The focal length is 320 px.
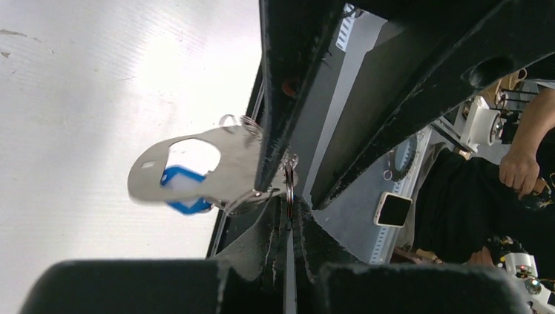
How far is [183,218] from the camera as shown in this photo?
1.274ft

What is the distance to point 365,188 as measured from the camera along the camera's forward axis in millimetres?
661

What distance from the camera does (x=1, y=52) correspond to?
25.2 cm

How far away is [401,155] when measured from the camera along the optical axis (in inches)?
29.08

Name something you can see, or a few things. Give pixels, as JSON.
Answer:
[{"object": "small split ring", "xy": [289, 185]}, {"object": "person", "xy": [521, 169]}, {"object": "keyring", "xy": [231, 162]}]

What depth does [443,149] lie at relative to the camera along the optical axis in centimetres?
109.3

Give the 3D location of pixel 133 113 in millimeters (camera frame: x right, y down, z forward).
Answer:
(-141, -43, 324)

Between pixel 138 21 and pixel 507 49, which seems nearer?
pixel 507 49

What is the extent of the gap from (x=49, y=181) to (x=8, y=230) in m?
0.049

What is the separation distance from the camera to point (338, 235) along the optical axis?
63.6 cm

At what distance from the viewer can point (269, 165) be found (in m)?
0.114

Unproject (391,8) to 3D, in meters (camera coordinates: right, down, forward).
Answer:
(0.041, -0.053, 0.114)

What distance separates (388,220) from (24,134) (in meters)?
0.697

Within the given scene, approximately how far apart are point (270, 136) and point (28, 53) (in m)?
0.260

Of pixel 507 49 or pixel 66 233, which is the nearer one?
pixel 507 49

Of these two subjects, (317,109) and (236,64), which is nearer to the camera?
(236,64)

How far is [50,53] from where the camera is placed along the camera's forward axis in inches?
10.67

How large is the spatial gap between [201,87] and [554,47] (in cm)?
34.0
